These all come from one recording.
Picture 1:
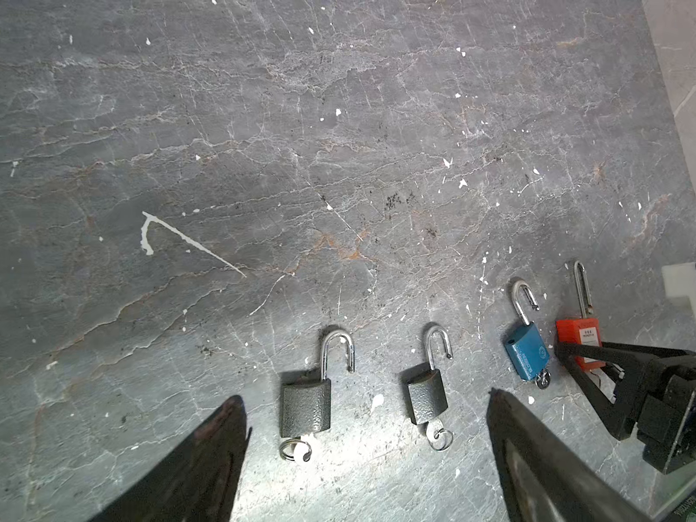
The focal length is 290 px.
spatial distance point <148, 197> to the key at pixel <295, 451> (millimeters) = 176
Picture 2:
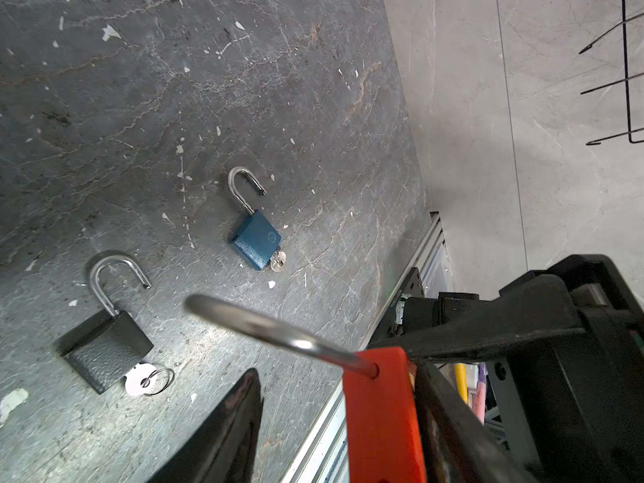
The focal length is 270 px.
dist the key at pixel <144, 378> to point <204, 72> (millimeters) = 213
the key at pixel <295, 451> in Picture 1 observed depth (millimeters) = 194
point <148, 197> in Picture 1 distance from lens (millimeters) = 191
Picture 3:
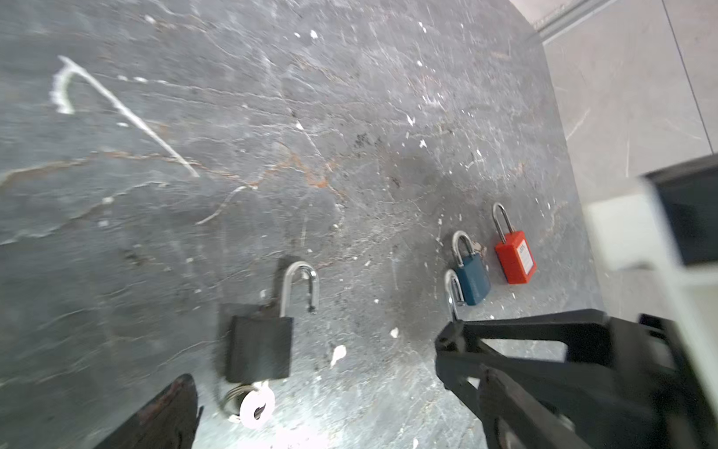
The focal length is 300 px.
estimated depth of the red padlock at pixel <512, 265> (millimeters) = 339
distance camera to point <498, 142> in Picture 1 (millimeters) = 299
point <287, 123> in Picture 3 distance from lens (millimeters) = 193
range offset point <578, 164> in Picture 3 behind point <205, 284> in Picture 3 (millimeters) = 530
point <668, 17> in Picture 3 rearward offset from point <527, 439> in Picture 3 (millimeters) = 506
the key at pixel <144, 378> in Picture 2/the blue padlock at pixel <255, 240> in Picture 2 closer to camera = key
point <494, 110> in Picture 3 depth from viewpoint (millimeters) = 424
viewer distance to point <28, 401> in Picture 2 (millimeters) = 149
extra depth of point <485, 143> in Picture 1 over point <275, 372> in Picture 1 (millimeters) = 90
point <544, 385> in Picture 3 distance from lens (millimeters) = 133
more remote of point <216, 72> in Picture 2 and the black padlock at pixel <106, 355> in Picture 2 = point <216, 72> in Picture 2
